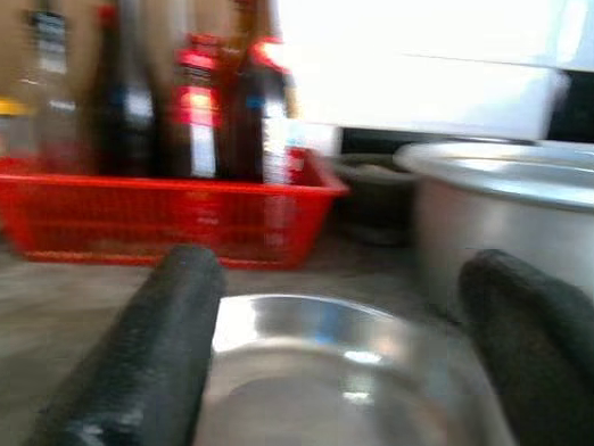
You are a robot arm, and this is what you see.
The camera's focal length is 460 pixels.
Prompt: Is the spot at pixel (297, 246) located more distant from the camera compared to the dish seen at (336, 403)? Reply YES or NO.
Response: YES.

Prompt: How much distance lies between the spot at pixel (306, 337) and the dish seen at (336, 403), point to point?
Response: Estimated: 0.050 meters.

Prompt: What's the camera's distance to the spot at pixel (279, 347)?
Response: Approximately 0.282 meters.

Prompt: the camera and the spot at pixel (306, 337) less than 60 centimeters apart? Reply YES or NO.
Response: YES.

